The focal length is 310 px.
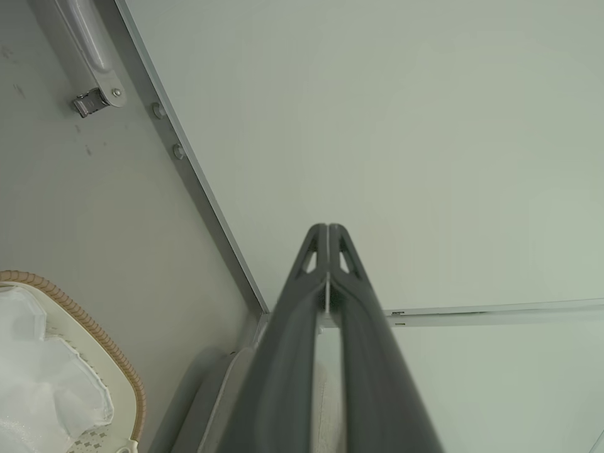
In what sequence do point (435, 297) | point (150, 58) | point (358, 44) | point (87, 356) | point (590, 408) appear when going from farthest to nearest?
point (590, 408), point (435, 297), point (150, 58), point (358, 44), point (87, 356)

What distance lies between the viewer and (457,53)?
1.574 feet

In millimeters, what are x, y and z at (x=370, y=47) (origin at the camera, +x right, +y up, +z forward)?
(120, 310, 507)

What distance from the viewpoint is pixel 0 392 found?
348 millimetres

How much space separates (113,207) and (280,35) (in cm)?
43.7

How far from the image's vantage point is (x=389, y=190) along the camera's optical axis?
655 mm

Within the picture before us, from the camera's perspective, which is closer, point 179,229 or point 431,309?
point 179,229

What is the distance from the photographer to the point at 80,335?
37.4 centimetres

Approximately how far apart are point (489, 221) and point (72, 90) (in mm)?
846

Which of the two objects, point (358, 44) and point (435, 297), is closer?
point (358, 44)

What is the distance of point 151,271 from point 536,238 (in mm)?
831

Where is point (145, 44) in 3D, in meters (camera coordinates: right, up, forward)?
(-0.301, 0.351, 0.579)

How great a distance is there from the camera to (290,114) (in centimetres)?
60.4

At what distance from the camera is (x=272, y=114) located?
0.611 m

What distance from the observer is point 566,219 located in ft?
1.945

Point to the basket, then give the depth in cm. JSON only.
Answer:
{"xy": [73, 309], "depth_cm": 34.9}

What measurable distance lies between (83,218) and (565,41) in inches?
32.89

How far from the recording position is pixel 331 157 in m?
0.639
